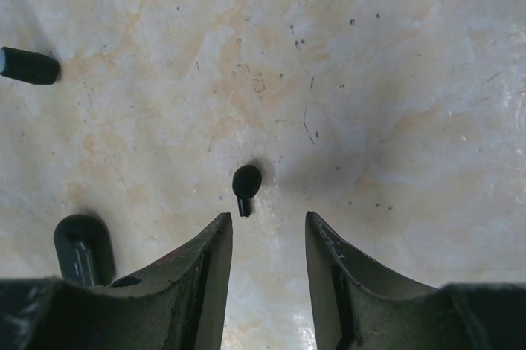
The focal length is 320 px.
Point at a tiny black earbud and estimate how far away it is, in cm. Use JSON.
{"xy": [248, 175], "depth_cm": 16.5}
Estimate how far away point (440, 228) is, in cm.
14.1
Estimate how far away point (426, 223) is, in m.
0.143
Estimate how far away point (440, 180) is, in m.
0.135
